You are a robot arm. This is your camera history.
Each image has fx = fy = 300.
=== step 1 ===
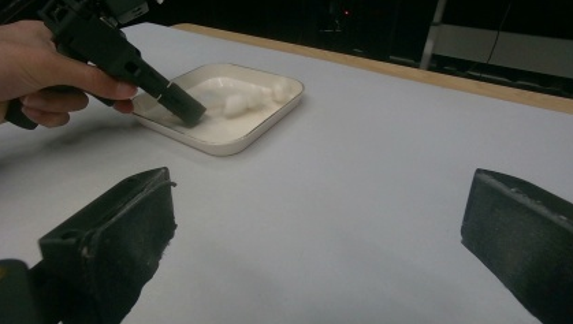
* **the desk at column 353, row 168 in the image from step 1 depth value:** 0.25 m.
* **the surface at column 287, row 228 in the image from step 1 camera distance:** 0.20 m.
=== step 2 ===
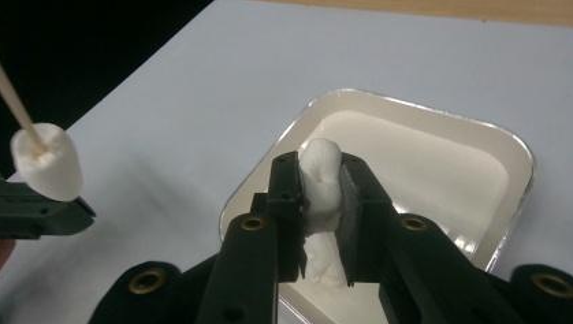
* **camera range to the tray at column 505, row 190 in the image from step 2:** 0.16 m.
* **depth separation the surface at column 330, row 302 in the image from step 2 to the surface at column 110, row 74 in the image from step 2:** 0.53 m.
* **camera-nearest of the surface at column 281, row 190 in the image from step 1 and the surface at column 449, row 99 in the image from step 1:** The surface at column 281, row 190 in the image from step 1.
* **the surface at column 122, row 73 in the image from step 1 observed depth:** 0.24 m.
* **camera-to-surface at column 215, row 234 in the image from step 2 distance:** 0.22 m.
